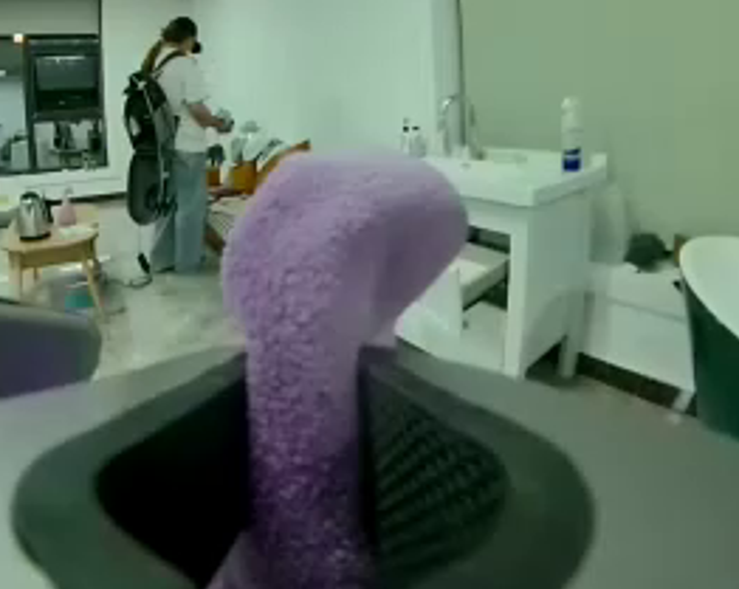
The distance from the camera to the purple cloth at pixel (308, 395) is 9.5 cm.
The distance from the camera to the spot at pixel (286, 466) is 10.2 cm.
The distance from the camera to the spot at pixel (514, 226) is 112.0 cm.
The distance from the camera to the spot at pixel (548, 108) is 153.1 cm.
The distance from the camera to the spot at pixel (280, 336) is 9.4 cm.
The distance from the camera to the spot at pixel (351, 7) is 192.4 cm.
